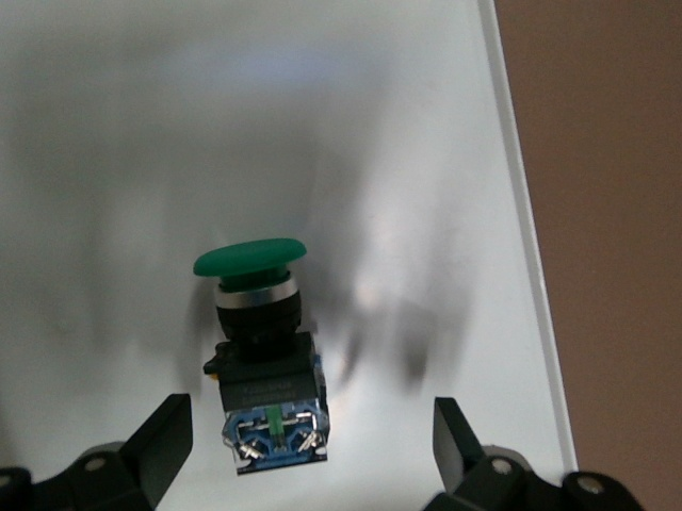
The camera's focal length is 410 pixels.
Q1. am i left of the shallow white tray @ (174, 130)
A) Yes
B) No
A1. B)

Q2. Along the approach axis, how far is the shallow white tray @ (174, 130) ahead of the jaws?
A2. 1.1 centimetres

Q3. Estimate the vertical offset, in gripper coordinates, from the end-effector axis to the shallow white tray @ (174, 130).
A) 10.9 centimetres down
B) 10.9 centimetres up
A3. B)

